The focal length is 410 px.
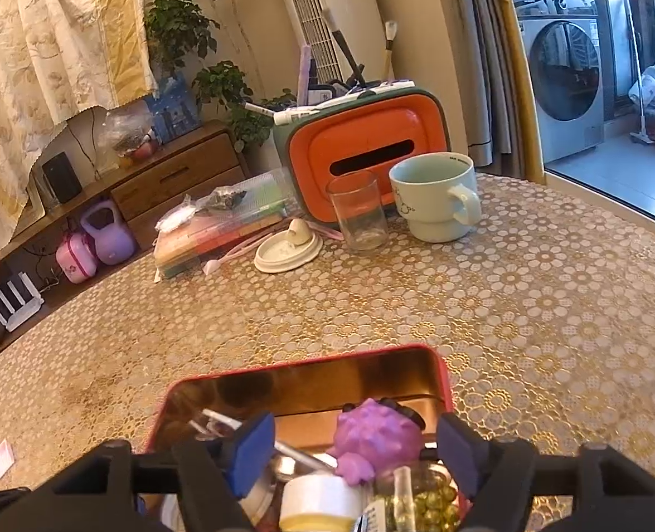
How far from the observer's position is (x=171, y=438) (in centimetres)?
24.4

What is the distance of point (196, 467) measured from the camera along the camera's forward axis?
76 mm

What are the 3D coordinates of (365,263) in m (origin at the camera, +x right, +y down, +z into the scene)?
(0.039, -0.003, 0.435)

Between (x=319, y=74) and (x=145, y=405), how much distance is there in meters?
1.528

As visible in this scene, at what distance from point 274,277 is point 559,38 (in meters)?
1.763

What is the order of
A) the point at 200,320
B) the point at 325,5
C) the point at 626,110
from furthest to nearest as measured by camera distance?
the point at 626,110 > the point at 325,5 > the point at 200,320

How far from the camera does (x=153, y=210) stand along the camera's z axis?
1528 mm

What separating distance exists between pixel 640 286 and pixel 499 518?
33.7 centimetres

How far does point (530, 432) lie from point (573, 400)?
3.9 centimetres

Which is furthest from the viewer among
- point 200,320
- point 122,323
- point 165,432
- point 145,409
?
point 122,323

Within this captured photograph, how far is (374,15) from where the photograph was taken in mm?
1476

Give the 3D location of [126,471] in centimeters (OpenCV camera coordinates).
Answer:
(-4.3, 4.1, 7.1)

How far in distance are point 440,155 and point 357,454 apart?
1.122 feet

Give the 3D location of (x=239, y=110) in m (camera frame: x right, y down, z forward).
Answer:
(-0.365, -0.647, 1.600)

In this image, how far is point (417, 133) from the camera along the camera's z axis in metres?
0.455

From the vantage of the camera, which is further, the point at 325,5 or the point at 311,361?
the point at 325,5

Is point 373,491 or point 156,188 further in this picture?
point 156,188

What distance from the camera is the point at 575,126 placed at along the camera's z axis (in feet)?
5.290

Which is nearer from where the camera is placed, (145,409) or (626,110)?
(145,409)

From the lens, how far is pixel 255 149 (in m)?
1.602

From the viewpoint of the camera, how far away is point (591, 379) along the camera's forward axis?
0.235 metres

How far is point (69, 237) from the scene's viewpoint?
150.2 cm

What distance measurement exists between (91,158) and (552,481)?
2.042 m
